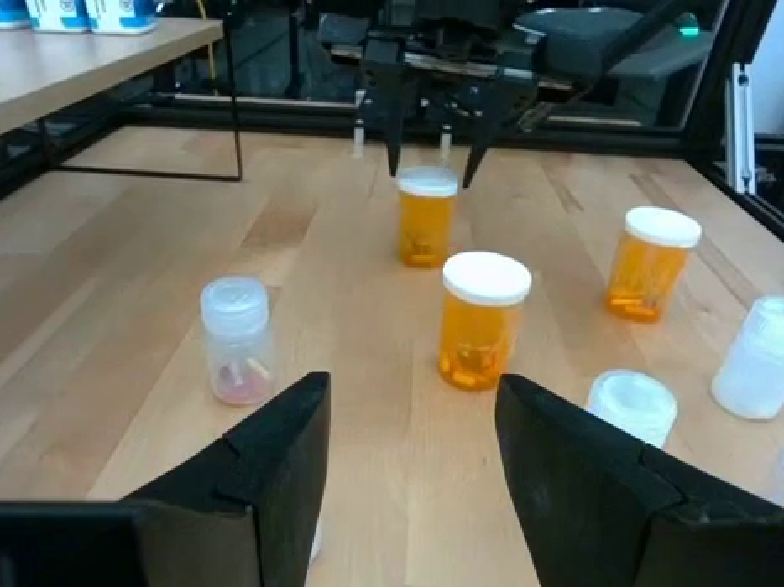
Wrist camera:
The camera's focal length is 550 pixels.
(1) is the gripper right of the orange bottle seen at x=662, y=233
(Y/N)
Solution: N
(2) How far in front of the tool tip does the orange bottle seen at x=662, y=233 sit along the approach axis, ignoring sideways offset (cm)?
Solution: About 23.4 cm
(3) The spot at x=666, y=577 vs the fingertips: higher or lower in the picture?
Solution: Lower
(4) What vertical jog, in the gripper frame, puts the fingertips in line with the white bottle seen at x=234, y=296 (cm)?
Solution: Down 3.0 cm
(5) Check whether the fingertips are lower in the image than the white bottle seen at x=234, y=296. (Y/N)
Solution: Y
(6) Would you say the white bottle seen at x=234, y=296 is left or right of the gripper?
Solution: Left
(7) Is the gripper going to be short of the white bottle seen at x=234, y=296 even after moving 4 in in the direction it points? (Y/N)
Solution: Y
